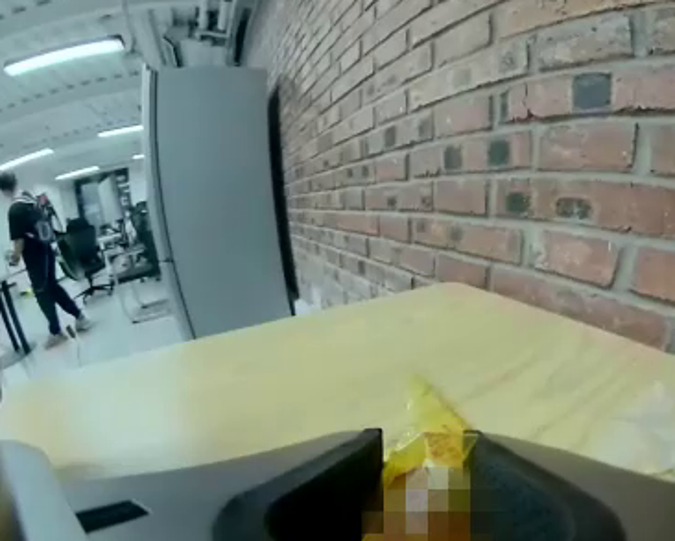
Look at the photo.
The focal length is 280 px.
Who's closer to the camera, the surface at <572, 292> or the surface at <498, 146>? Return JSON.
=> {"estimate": "surface at <572, 292>"}
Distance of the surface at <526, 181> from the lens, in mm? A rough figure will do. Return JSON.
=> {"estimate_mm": 274}
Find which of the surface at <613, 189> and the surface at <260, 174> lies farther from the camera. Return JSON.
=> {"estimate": "surface at <260, 174>"}
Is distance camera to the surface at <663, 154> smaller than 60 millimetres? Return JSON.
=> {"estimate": false}
